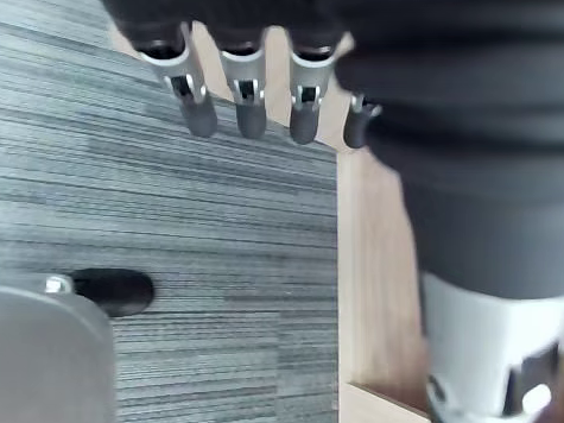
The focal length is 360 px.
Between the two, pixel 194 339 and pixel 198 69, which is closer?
pixel 198 69

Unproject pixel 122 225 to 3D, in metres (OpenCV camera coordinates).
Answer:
(-0.236, 0.019, 0.549)

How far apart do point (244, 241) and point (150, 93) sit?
28.9cm

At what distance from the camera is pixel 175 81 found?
0.133 metres

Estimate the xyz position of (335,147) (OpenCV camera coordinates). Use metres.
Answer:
(0.101, -0.120, 0.659)

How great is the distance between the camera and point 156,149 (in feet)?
1.921

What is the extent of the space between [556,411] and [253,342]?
1.340ft

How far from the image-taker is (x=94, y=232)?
1.753 feet

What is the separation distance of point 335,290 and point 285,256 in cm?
11.9

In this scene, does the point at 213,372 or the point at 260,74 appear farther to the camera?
the point at 213,372

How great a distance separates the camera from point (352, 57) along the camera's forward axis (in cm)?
6.1

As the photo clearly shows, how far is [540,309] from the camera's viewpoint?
70 millimetres

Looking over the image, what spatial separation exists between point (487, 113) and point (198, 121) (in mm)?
139

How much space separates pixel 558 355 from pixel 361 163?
594 millimetres

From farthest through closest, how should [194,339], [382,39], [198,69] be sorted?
[194,339], [198,69], [382,39]

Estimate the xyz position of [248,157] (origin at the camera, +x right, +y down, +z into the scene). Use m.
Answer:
(-0.059, -0.098, 0.643)

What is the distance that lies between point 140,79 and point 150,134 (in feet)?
0.314

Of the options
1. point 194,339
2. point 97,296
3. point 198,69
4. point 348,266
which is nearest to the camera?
point 198,69

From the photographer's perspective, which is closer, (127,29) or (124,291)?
(127,29)

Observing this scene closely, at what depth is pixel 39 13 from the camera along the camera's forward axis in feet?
1.818

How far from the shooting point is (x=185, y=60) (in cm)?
12.0

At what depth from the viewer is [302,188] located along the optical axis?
676mm

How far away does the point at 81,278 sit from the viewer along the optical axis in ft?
1.663
